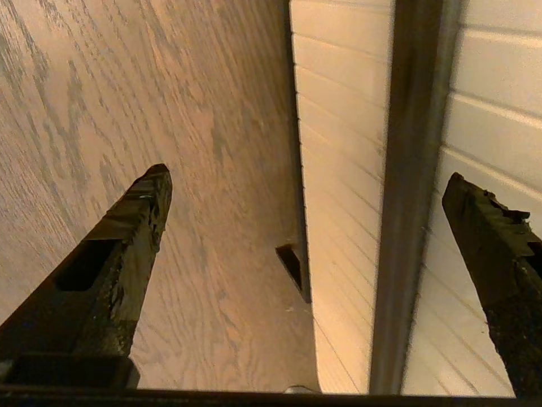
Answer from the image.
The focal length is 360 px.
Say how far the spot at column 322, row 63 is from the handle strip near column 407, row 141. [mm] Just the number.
98
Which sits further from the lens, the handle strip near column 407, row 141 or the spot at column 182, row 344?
spot at column 182, row 344
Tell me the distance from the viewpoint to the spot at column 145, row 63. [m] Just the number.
0.338
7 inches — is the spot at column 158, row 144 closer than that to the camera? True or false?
False
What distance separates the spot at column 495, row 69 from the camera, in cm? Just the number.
11.0
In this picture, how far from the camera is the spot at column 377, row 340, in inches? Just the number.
8.9
